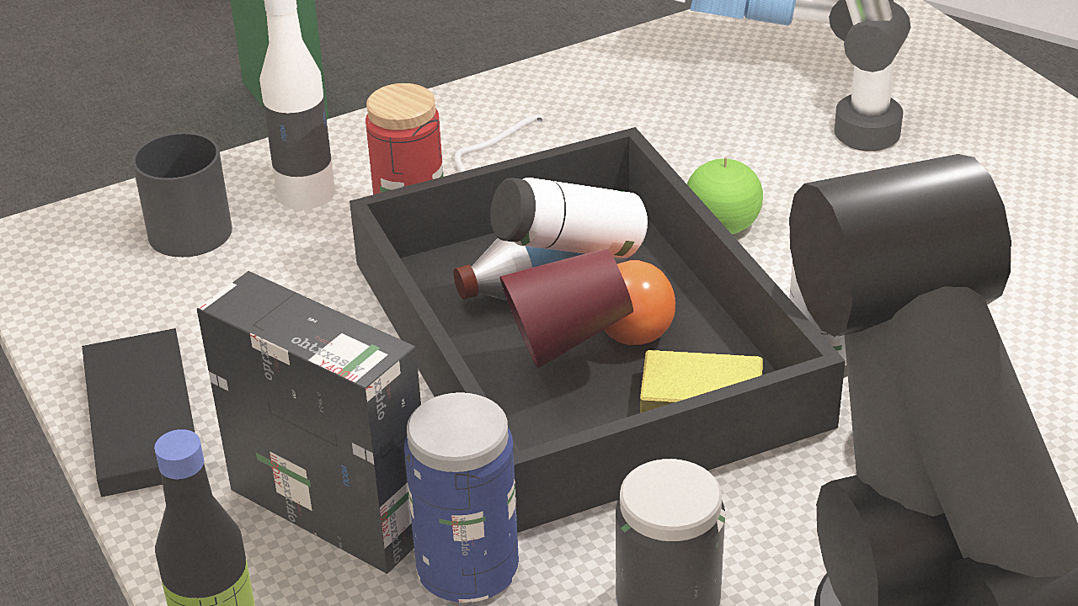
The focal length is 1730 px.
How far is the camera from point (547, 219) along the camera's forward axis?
1.504 m

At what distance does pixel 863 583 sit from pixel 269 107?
80.0 cm

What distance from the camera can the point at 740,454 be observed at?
1.447 meters

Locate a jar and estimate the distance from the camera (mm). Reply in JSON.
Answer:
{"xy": [402, 136], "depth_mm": 1623}

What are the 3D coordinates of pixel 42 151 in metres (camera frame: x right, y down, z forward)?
(-0.941, -0.288, 3.278)

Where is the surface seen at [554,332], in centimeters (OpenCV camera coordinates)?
(1.3, 2.4, 145.4)

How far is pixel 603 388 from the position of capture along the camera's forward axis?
1523mm

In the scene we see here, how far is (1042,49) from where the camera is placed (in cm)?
347.4

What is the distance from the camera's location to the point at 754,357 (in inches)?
59.43

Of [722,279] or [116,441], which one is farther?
[722,279]

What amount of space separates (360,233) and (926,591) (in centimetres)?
67.9

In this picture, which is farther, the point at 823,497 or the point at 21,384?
the point at 21,384

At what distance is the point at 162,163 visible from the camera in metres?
1.718

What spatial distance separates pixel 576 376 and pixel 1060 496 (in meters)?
0.505

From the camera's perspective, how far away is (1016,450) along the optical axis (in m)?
1.129

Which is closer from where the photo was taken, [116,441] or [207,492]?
[207,492]

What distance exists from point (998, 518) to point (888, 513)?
76mm

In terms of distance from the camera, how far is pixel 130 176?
3.202 meters
